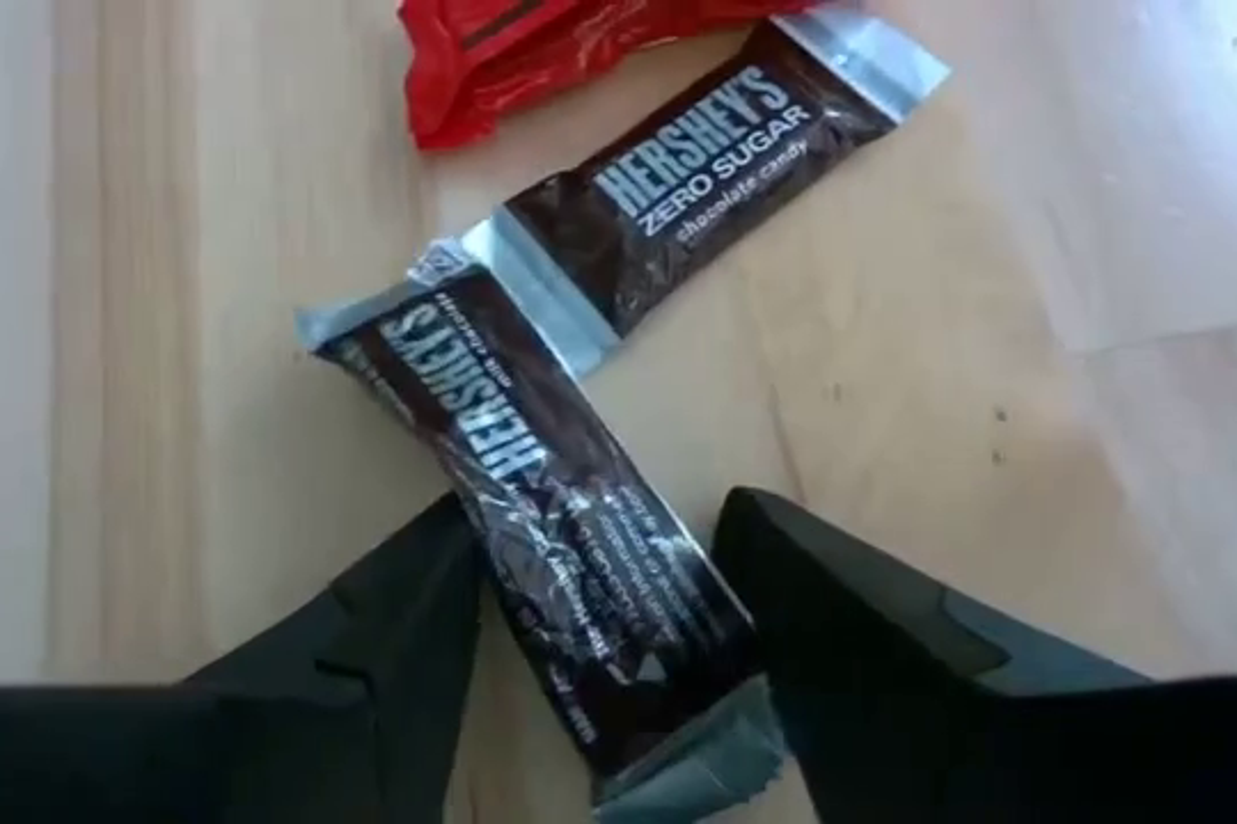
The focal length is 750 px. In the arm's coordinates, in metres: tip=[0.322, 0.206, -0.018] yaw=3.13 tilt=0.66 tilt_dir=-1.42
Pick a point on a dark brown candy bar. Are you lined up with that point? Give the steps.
Dark brown candy bar: at (516, 458)
Going straight down, the gripper lands at: (631, 534)
Gap right in the image ≈ -0.011 m
Gap up in the image ≈ 0.005 m
Image right, in the arm's axes = (cos(yaw), sin(yaw)) = (cos(3.13), sin(3.13)) = (-1.000, 0.012)
Image up, in the arm's axes = (-sin(yaw), cos(yaw)) = (-0.012, -1.000)
Move = gap right × image right + gap up × image up = -0.011 × (-1.000, 0.012) + 0.005 × (-0.012, -1.000) = (0.011, -0.005) m
New position = tip + move = (0.322, 0.206) + (0.011, -0.005) = (0.333, 0.201) m
Length of the move = √(0.011² + (-0.005)²) = 0.012 m
Lined up (within 0.02 m)? 0.012 < 0.02, so yes
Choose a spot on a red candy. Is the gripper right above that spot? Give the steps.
Red candy: at (516, 35)
Going straight down, the gripper lands at: (631, 534)
Gap right in the image ≈ -0.014 m
Gap up in the image ≈ 0.069 m
Image right, in the arm's axes = (cos(yaw), sin(yaw)) = (cos(3.13), sin(3.13)) = (-1.000, 0.012)
Image up, in the arm's axes = (-sin(yaw), cos(yaw)) = (-0.012, -1.000)
Move = gap right × image right + gap up × image up = -0.014 × (-1.000, 0.012) + 0.069 × (-0.012, -1.000) = (0.013, -0.069) m
New position = tip + move = (0.322, 0.206) + (0.013, -0.069) = (0.335, 0.137) m
Length of the move = √(0.013² + (-0.069)²) = 0.070 m
Lined up (within 0.02 m)? 0.070 ≥ 0.02, so no
